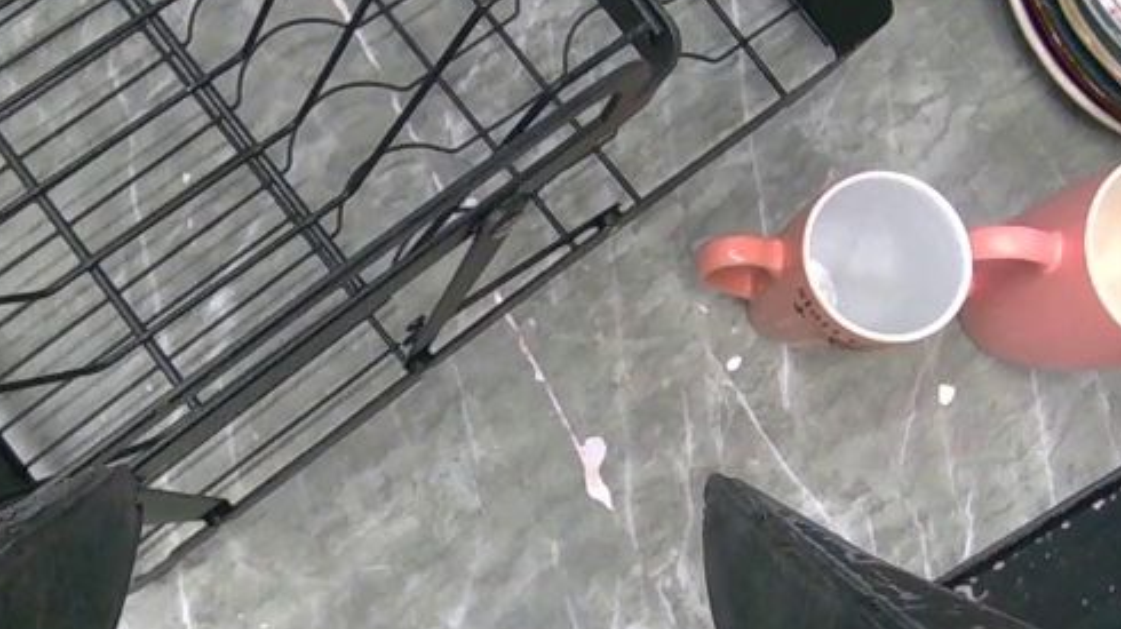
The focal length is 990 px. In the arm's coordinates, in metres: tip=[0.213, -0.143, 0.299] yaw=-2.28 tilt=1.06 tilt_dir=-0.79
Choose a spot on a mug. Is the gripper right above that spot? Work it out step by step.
Mug: pixel (852, 282)
Going straight down, the gripper lands at: (353, 529)
Offset right in the picture ≈ 0.224 m
Offset up in the picture ≈ 0.114 m
Picture right, in the arm's axes = (cos(yaw), sin(yaw)) = (cos(-2.28), sin(-2.28)) = (-0.651, -0.759)
Picture up, in the arm's axes = (-sin(yaw), cos(yaw)) = (0.759, -0.651)
Move = offset right × picture right + offset up × picture up = 0.224 × (-0.651, -0.759) + 0.114 × (0.759, -0.651) = (-0.059, -0.244) m
New position = tip + move = (0.213, -0.143) + (-0.059, -0.244) = (0.154, -0.387) m
Length of the move = √((-0.059)² + (-0.244)²) = 0.251 m
Lined up (within 0.02 m)? 0.251 ≥ 0.02, so no
